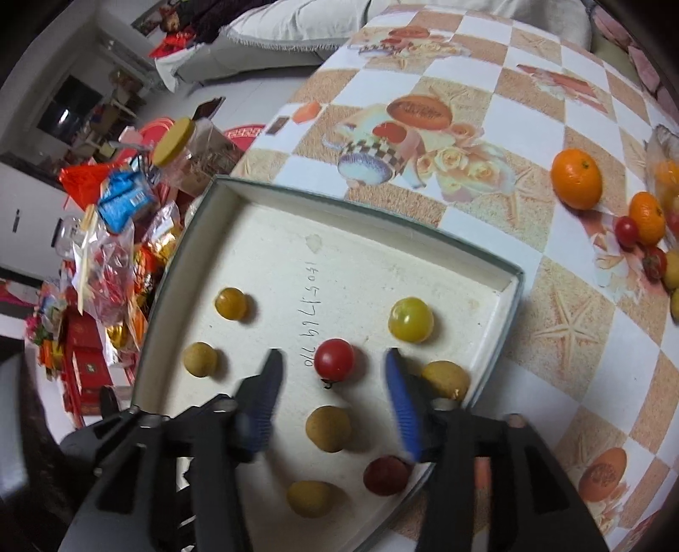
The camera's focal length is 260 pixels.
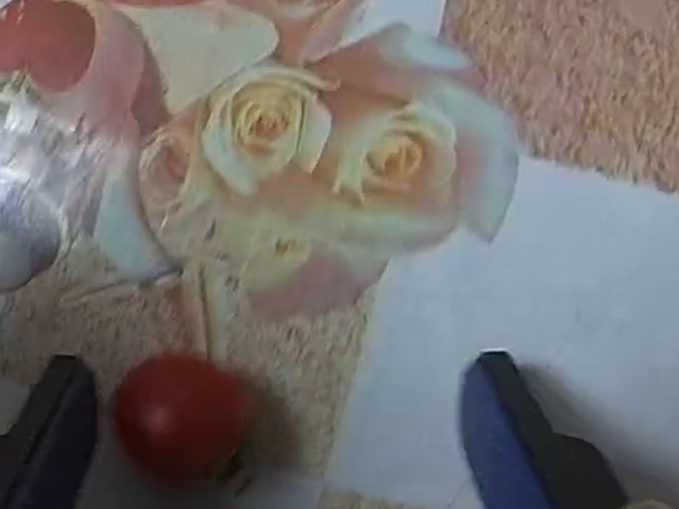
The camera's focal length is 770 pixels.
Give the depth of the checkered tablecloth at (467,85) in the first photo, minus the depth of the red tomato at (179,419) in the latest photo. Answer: 3.6 cm
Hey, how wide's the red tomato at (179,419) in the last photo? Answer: 2.2 cm
